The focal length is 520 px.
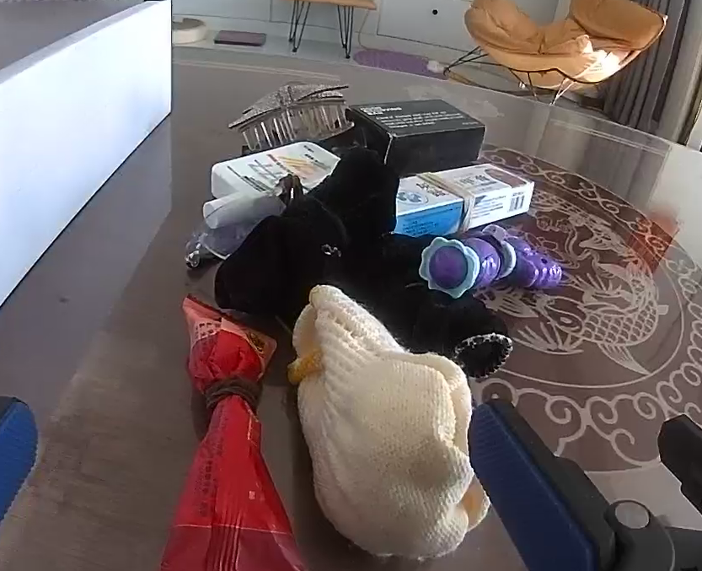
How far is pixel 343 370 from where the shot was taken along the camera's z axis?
0.532ft

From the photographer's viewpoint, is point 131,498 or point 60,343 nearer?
point 131,498

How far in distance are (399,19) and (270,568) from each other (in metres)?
2.866

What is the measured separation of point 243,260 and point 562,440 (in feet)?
0.524

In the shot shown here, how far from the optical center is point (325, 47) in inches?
99.74

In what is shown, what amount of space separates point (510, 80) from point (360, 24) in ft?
3.035

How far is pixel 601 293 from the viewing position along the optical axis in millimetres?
306

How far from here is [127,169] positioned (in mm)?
320

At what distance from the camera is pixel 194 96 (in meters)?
0.443

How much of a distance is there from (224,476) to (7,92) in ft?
0.593

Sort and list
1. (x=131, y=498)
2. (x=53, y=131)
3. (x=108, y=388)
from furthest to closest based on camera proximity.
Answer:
(x=53, y=131) > (x=108, y=388) > (x=131, y=498)

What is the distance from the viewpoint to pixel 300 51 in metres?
2.453

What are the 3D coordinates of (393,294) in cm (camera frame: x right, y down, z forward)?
(1.8, 0.4, 21.2)

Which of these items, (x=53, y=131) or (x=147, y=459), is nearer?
(x=147, y=459)

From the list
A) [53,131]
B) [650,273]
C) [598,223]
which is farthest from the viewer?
[598,223]

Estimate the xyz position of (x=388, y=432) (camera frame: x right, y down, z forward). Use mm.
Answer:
(11, 41, 142)

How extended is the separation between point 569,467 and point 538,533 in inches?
0.54

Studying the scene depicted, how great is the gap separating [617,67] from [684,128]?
1.929ft

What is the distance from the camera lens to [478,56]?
7.000 ft

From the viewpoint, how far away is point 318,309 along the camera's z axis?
18.7 centimetres

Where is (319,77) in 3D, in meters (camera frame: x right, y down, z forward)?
(-0.028, -0.227, 0.537)

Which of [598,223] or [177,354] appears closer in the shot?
[177,354]

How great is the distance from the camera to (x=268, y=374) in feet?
0.701
